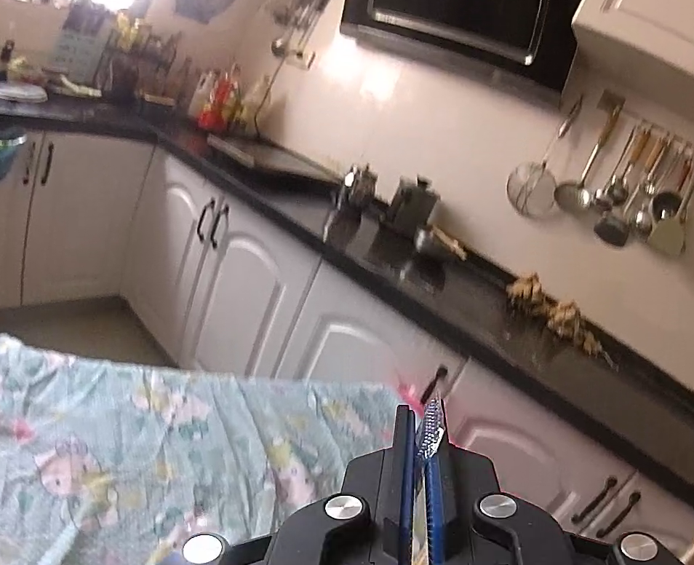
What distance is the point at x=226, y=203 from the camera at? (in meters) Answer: 1.178 m
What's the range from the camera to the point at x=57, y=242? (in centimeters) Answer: 125.3 cm
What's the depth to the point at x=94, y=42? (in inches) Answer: 55.1 in
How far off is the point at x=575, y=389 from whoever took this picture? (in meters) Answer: 0.742 m
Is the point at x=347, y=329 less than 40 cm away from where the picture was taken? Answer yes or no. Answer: no
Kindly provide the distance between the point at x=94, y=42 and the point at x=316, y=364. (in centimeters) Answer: 154.5 cm
